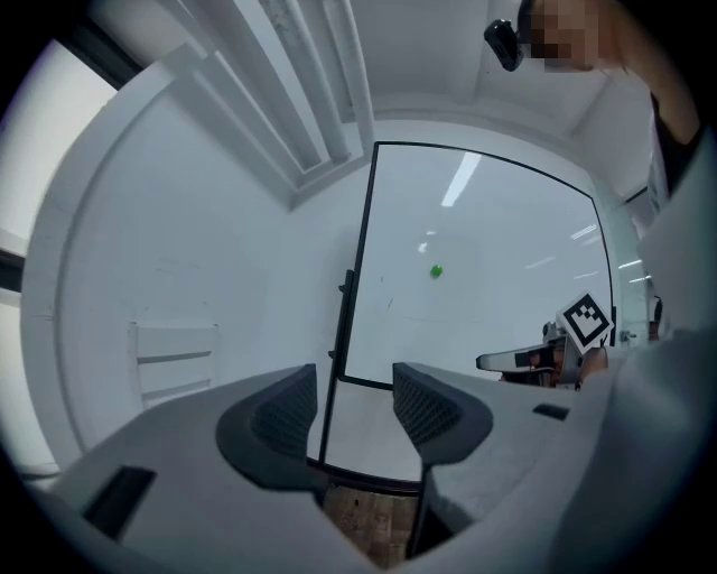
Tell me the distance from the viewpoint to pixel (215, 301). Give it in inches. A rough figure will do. Roughly 24 inches.
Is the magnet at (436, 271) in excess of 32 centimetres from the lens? Yes
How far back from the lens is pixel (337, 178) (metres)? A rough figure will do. Around 1.03 metres.
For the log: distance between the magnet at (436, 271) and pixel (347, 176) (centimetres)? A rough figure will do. It's about 92 centimetres.
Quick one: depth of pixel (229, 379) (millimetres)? 660 millimetres or so.
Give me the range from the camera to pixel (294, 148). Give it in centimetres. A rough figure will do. About 93 centimetres.
